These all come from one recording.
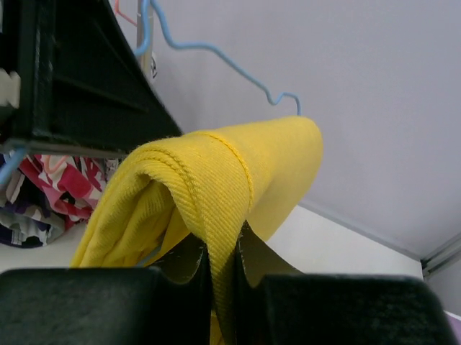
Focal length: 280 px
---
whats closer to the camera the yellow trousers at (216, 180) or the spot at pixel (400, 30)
the yellow trousers at (216, 180)
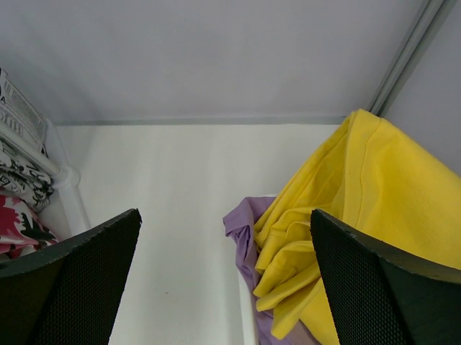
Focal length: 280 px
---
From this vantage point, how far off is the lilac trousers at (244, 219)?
0.315 metres
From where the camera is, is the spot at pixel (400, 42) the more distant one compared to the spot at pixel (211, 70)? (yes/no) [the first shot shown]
no
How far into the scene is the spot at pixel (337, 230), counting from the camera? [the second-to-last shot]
0.662 metres
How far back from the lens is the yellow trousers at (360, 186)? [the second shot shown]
0.285 metres
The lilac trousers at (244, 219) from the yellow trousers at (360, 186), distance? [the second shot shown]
0.125 metres
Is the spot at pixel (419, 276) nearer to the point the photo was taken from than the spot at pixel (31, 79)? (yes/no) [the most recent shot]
yes
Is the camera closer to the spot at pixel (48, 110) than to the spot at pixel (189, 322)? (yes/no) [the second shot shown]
no
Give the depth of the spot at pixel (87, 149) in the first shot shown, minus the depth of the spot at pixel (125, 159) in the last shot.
-0.519 metres
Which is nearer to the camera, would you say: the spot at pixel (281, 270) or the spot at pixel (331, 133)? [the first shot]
the spot at pixel (281, 270)
